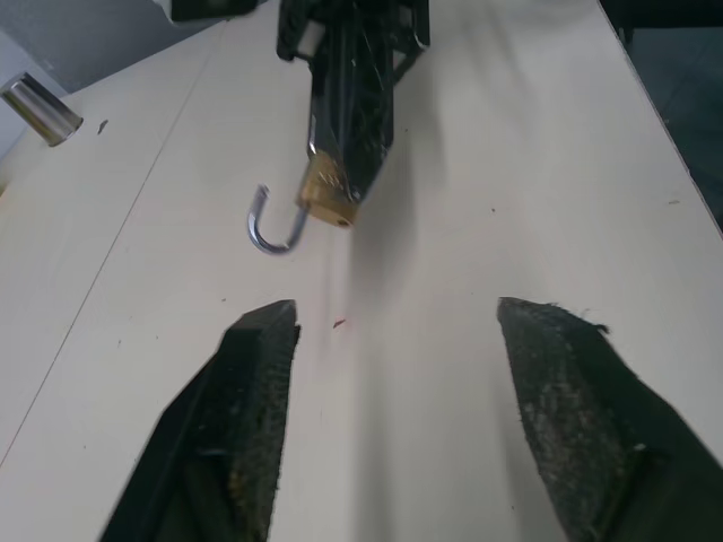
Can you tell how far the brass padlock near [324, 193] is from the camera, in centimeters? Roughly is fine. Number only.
16
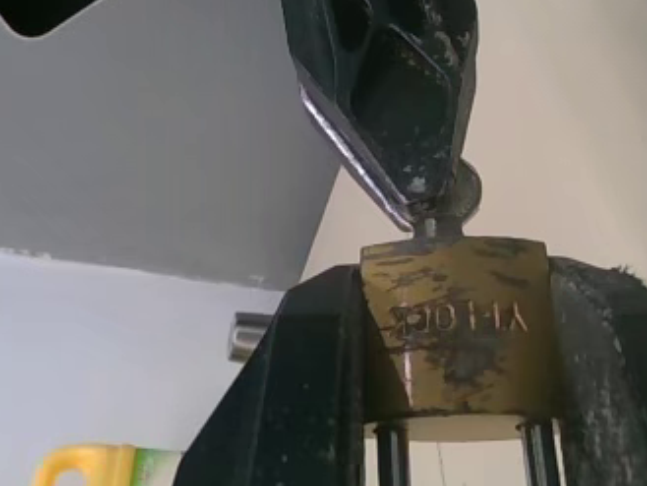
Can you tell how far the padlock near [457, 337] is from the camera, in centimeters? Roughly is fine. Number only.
9
